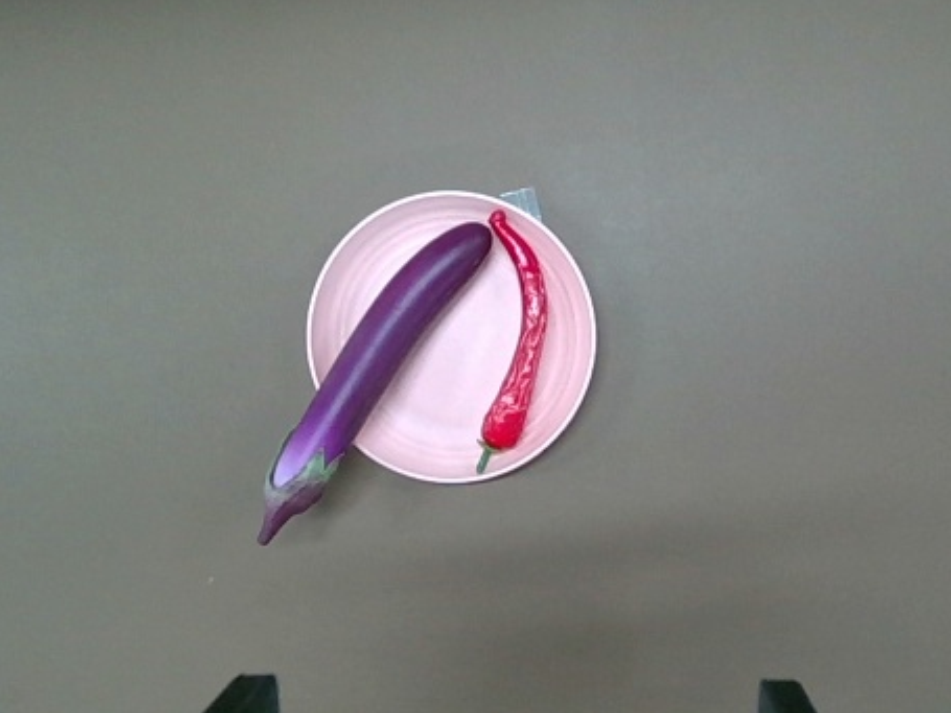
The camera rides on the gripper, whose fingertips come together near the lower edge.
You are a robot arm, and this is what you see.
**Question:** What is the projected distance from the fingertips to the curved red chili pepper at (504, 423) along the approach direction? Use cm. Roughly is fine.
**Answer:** 39 cm

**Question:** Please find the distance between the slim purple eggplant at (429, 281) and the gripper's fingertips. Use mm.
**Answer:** 405 mm

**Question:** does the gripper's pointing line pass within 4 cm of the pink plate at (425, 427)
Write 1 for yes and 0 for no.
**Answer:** 0

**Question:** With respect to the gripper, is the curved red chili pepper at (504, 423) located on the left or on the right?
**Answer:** left

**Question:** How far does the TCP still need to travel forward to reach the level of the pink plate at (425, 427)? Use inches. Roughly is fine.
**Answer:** 16 in

